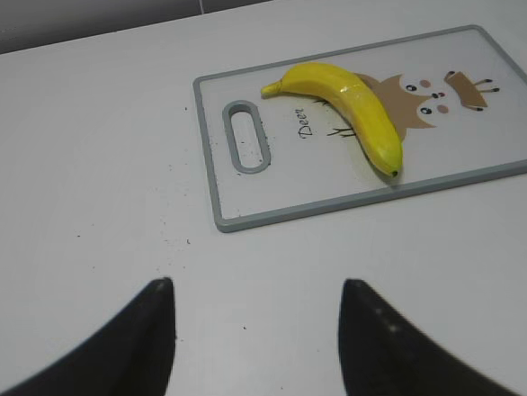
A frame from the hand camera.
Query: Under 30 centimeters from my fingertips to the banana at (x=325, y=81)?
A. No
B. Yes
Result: A
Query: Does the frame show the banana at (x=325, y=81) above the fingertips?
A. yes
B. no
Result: A
